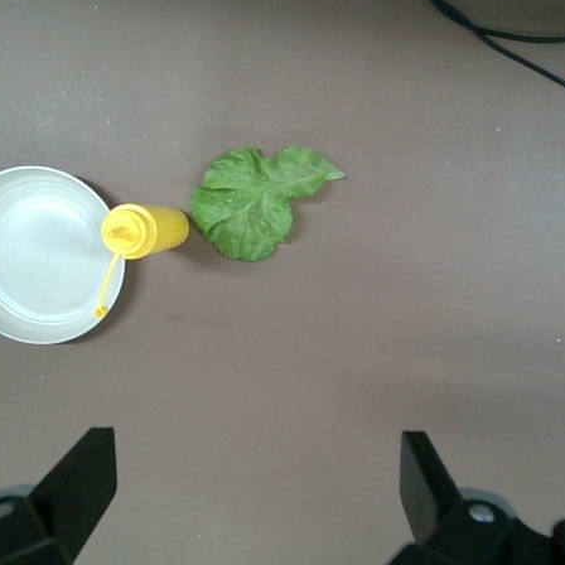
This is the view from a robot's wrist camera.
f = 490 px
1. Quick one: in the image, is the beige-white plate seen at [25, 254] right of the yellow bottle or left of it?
left
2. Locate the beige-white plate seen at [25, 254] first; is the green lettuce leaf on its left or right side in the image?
right
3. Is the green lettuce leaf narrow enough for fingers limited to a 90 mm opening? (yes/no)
no
